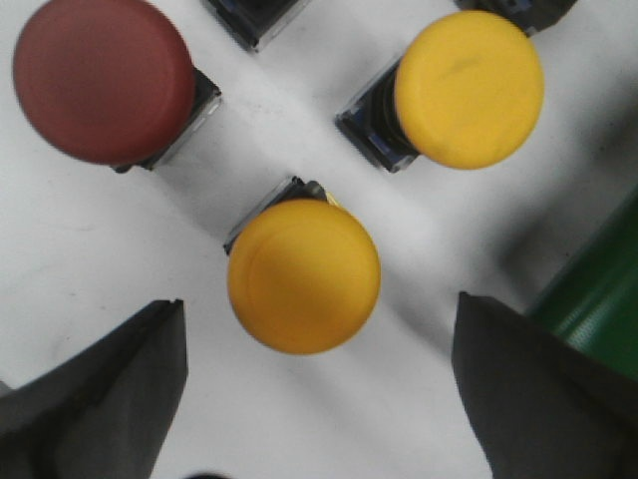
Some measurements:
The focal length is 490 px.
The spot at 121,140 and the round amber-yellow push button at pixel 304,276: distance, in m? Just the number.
0.052
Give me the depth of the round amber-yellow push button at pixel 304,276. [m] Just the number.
0.118
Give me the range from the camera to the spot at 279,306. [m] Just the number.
0.118
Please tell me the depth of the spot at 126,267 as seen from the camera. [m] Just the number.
0.184
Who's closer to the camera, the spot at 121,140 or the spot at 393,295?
spot at 121,140
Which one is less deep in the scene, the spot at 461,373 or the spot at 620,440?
spot at 620,440
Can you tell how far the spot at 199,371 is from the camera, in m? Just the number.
0.193
